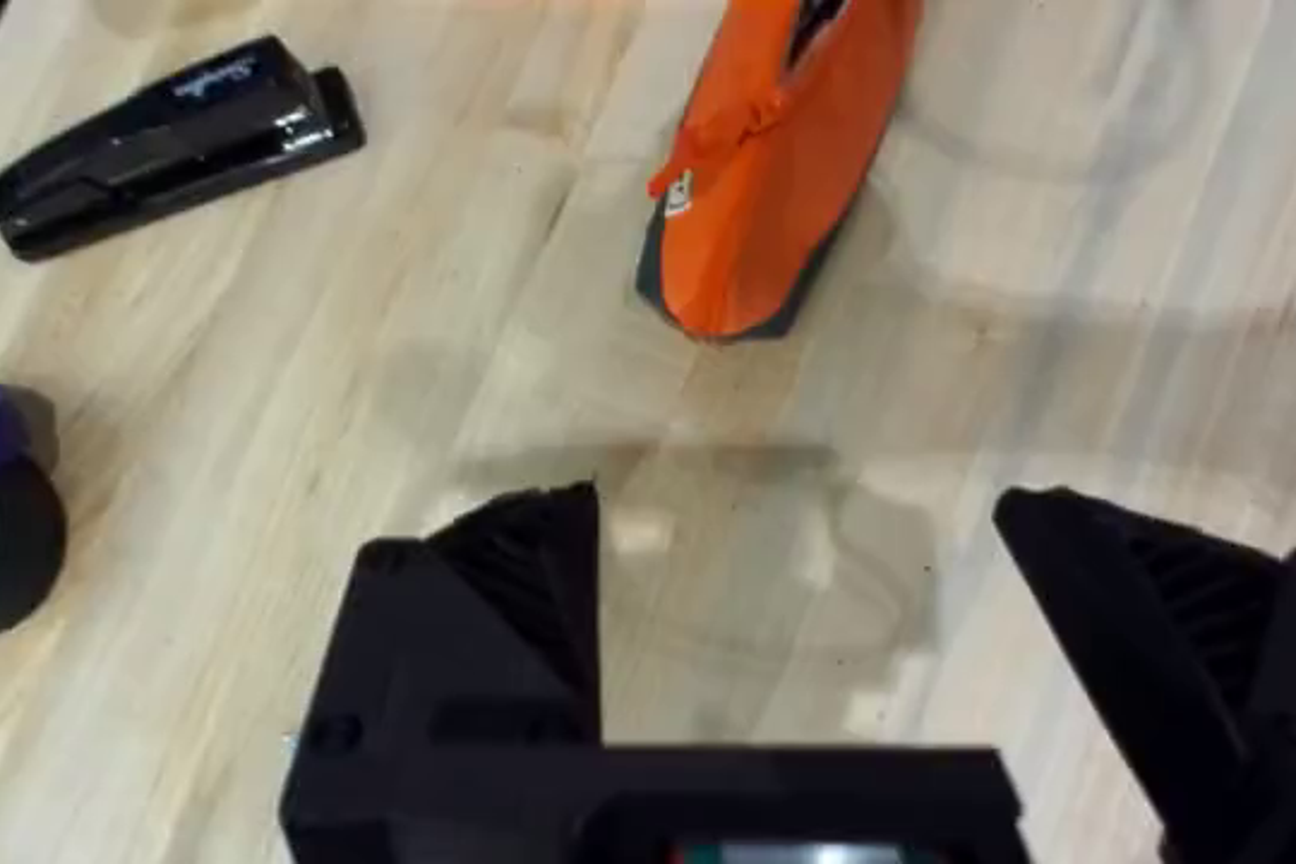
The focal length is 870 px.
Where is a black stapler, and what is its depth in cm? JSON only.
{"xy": [176, 145], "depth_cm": 39.9}
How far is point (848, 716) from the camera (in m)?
0.39
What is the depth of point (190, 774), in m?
0.41
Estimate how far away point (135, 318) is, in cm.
43.5
